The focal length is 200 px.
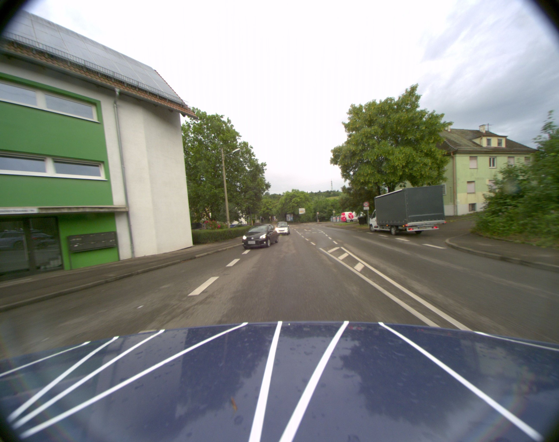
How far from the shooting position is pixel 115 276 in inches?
280

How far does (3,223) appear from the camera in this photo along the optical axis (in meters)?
7.35

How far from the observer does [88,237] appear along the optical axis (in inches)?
346

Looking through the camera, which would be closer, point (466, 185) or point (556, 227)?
point (556, 227)

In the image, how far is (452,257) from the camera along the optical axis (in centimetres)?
754

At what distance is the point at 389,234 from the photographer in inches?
652

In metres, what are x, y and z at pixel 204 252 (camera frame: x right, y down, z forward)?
(-4.58, 1.77, 11.78)

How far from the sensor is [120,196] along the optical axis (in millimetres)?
9925

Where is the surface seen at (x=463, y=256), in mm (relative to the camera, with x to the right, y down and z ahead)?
(7019, 1276, 7544)

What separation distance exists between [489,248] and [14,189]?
18735mm

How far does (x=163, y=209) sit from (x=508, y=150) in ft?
127

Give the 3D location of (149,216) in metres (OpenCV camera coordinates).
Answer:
(-7.30, -0.39, 10.89)

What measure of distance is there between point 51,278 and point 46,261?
10.4ft

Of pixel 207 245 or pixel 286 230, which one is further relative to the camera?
pixel 286 230

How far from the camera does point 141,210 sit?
10602 millimetres

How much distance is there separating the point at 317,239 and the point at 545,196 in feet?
37.6

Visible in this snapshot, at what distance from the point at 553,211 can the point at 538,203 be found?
0.69 metres

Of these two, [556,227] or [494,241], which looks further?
[494,241]

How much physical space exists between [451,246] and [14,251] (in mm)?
18163

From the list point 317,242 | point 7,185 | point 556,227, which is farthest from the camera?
point 317,242

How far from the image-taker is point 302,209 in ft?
204

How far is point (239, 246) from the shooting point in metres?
14.7

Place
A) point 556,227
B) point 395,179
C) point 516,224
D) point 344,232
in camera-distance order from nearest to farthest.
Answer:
point 556,227 → point 516,224 → point 395,179 → point 344,232
